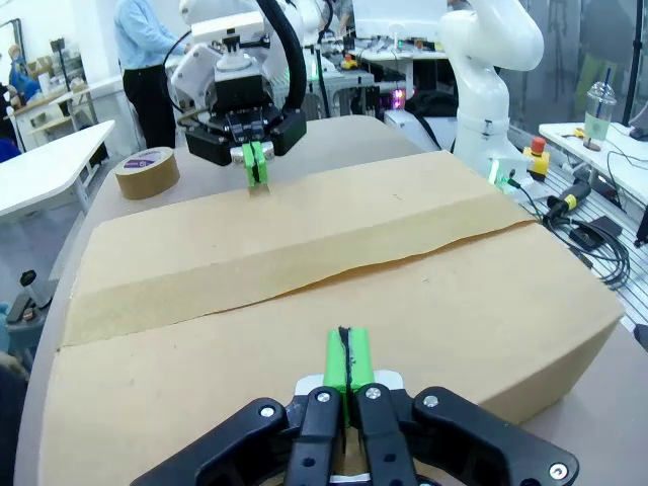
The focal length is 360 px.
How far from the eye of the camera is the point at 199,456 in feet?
0.297

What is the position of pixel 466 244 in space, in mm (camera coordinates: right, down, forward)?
(93, -9, 235)

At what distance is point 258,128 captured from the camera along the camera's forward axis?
0.321m

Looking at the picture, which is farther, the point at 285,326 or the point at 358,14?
the point at 358,14

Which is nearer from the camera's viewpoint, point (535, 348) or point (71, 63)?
point (535, 348)

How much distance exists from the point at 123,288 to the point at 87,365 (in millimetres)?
63

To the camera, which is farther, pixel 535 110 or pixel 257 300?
pixel 535 110

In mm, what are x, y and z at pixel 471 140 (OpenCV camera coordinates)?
(289, -239, 677)

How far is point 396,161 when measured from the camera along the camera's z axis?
1.095ft

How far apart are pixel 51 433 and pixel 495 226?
0.316 metres

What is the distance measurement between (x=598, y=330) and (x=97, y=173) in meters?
3.621

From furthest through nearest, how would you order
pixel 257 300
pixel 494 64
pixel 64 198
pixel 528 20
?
pixel 64 198 > pixel 494 64 > pixel 528 20 > pixel 257 300

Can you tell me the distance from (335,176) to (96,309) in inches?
8.66

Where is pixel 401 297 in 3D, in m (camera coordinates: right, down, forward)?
(0.041, 0.022, 0.204)

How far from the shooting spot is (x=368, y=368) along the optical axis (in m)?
0.137

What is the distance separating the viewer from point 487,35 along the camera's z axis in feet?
1.694

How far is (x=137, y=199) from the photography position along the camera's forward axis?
0.542m

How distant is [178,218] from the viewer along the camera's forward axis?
0.922 feet

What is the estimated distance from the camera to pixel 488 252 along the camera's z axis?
0.745ft

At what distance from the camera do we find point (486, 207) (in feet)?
0.877

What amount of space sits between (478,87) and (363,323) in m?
0.614

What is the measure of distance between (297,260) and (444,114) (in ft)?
6.430

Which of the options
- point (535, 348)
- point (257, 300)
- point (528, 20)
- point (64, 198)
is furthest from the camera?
point (64, 198)
